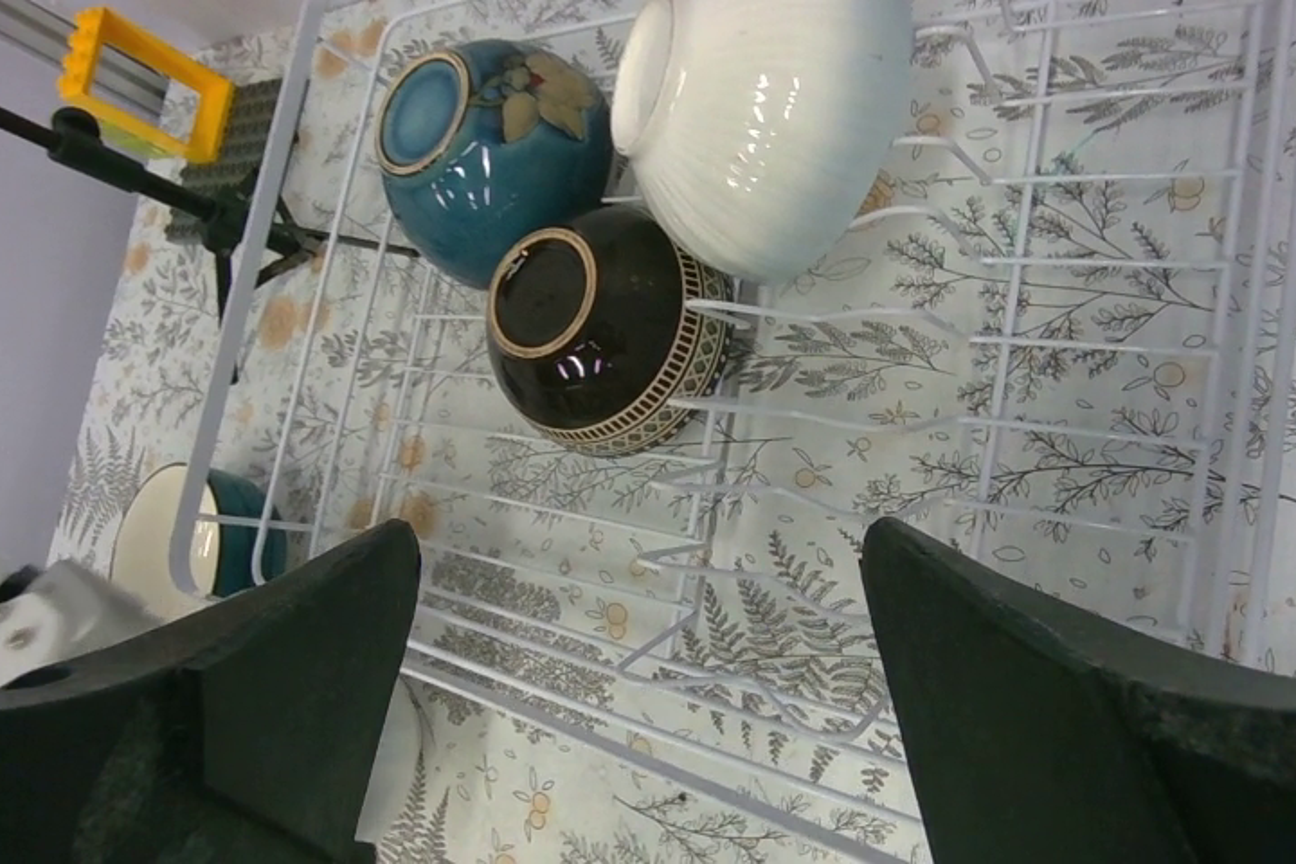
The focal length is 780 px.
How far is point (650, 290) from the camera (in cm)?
29.9
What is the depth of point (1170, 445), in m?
0.26
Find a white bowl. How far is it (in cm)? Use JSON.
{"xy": [765, 81], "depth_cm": 22.8}
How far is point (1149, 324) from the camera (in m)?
0.27
